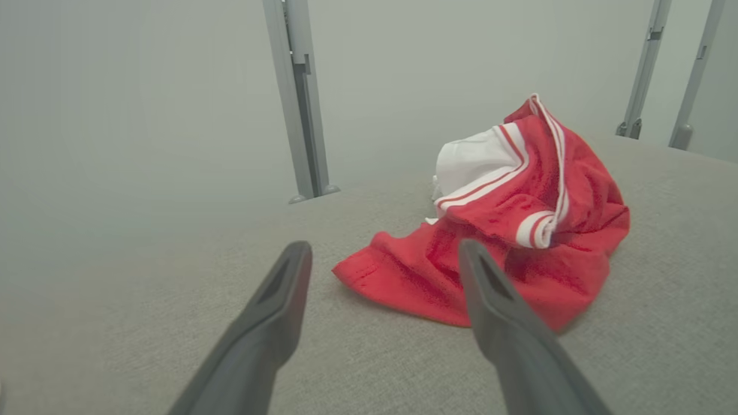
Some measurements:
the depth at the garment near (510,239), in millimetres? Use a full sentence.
From where the picture was taken, the garment near (510,239) is about 215mm away.
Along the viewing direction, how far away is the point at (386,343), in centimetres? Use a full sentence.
Measured from the camera, the point at (386,343) is 23.0cm away.
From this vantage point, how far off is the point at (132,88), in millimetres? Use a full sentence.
The point at (132,88) lies at roughly 578mm from the camera.
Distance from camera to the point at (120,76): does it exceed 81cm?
No.
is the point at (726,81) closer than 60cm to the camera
No.
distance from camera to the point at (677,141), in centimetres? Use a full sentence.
The camera is separated from the point at (677,141) by 101.3cm.
